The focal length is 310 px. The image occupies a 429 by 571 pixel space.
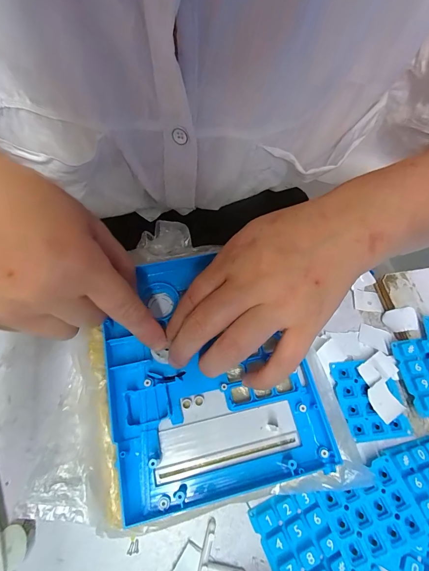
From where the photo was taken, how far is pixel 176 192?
0.799 feet

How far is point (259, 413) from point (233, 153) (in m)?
0.18

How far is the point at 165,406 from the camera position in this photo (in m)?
0.21

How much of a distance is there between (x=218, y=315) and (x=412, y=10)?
212 mm

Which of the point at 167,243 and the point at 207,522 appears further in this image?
the point at 167,243

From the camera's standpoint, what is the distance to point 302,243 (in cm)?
18.6

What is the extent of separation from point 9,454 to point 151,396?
11.2cm

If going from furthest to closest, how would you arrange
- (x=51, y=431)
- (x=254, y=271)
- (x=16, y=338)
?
(x=16, y=338), (x=51, y=431), (x=254, y=271)

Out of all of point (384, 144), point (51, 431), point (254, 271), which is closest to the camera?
point (254, 271)

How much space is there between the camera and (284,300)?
0.18 m

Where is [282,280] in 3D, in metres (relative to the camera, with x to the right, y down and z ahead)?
(0.040, -0.003, 0.177)

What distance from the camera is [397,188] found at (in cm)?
19.5

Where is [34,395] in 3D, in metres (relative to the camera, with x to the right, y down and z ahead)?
(-0.137, 0.084, 0.235)

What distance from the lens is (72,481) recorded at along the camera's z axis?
0.20 meters

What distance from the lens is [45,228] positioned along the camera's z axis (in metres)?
0.15

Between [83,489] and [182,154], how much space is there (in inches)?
9.20

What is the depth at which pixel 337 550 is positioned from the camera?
19.3 centimetres

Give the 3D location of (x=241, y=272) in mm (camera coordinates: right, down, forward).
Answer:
(16, -8, 179)

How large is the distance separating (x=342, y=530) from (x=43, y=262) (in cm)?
24.5

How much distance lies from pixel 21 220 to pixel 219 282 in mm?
109

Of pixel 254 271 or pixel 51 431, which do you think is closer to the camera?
pixel 254 271

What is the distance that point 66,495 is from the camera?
19.4 cm
